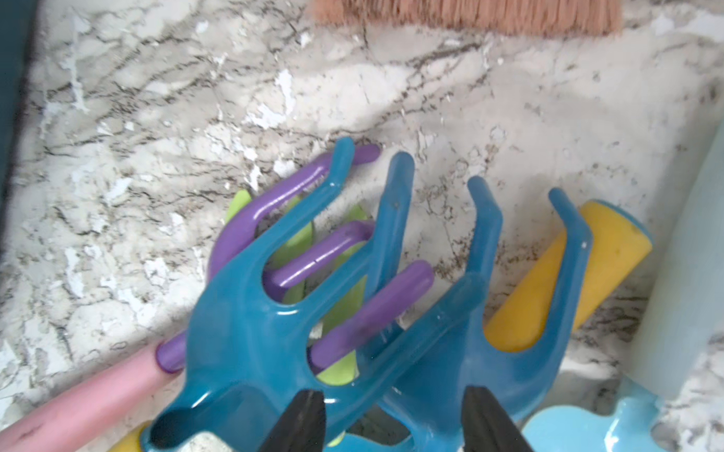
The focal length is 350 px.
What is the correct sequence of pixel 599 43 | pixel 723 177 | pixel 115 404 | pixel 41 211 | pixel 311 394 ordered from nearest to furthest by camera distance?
pixel 311 394 → pixel 723 177 → pixel 599 43 → pixel 115 404 → pixel 41 211

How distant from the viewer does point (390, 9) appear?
0.457ft

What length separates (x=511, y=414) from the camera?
107mm

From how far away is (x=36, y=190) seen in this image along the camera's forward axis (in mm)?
181

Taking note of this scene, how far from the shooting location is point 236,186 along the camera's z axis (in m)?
0.163

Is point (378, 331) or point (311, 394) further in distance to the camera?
point (378, 331)

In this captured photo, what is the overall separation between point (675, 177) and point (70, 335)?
27.7 cm

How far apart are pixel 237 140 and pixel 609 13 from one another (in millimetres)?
160

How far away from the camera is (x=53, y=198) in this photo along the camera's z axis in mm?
180

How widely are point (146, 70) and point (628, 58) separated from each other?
0.211 meters

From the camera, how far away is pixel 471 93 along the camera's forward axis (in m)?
0.143

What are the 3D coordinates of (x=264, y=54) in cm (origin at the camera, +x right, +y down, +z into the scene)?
(-4.4, -7.3, 15.9)

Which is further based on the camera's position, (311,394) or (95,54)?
(95,54)

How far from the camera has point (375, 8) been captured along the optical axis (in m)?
0.140

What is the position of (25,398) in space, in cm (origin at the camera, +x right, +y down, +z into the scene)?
(-16.5, 7.9, 18.6)

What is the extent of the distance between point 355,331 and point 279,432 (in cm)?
4.1

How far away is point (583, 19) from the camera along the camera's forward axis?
0.126 m

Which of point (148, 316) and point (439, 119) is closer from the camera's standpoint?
point (439, 119)

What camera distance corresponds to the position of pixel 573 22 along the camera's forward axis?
128 millimetres

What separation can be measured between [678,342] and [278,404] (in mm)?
137

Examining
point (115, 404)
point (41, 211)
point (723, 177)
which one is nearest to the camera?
point (723, 177)

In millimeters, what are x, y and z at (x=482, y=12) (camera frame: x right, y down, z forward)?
(48, -79, 133)

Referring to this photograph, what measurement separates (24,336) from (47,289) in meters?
0.025
